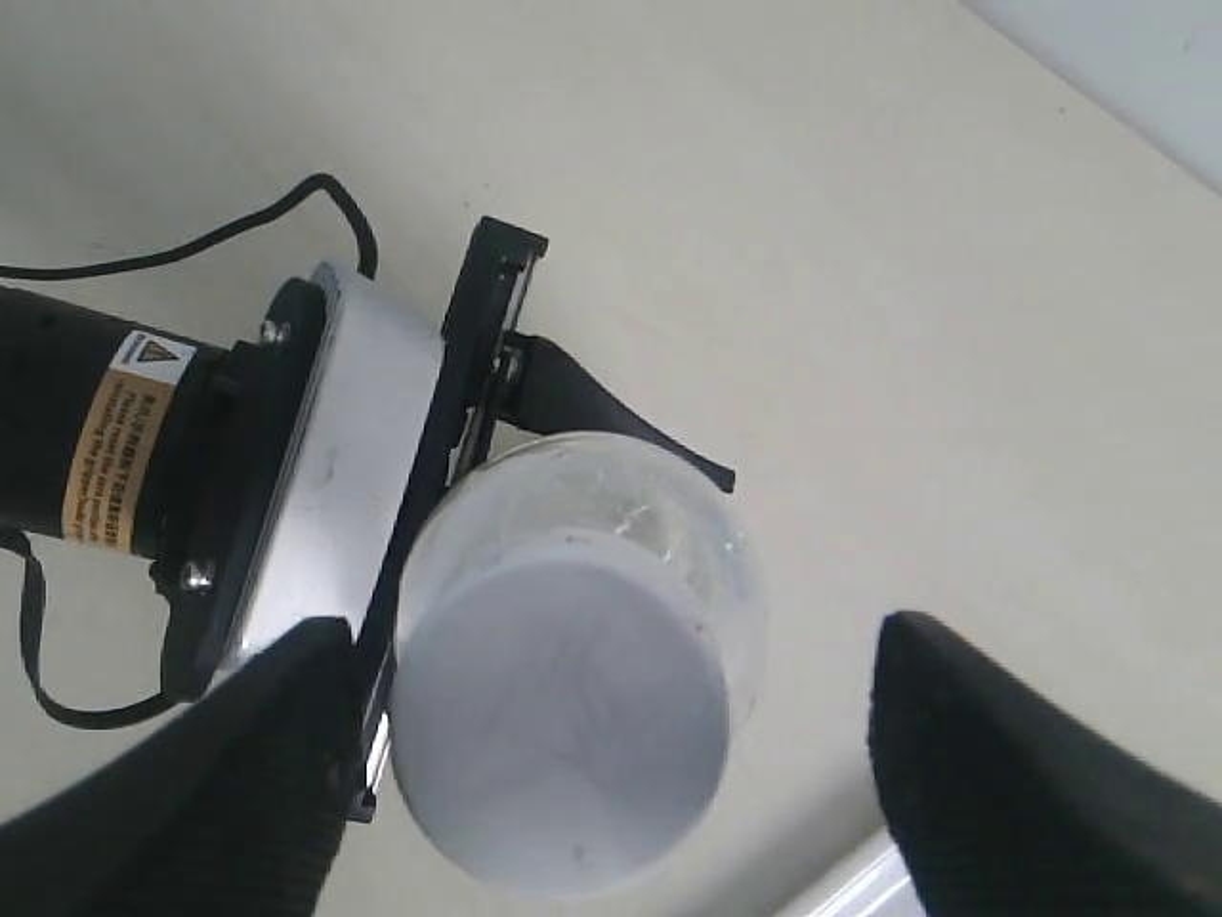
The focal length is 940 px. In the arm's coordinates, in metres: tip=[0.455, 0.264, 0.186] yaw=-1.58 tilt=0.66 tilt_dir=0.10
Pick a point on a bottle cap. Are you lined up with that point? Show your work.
Bottle cap: at (568, 738)
Going straight down, the gripper lands at: (621, 683)
Offset right in the image ≈ -0.006 m
Offset up in the image ≈ -0.006 m
Image right, in the arm's axes = (cos(yaw), sin(yaw)) = (cos(-1.58), sin(-1.58)) = (-0.009, -1.000)
Image up, in the arm's axes = (-sin(yaw), cos(yaw)) = (1.000, -0.009)
Move = offset right * image right + offset up * image up = -0.006 * (-0.009, -1.000) + (-0.006) * (1.000, -0.009) = (-0.006, 0.006) m
New position = tip + move = (0.455, 0.264) + (-0.006, 0.006) = (0.449, 0.270) m
Length of the move = sqrt((-0.006)^2 + 0.006^2) = 0.008 m
Lined up (within 0.02 m)? 0.008 < 0.02, so yes
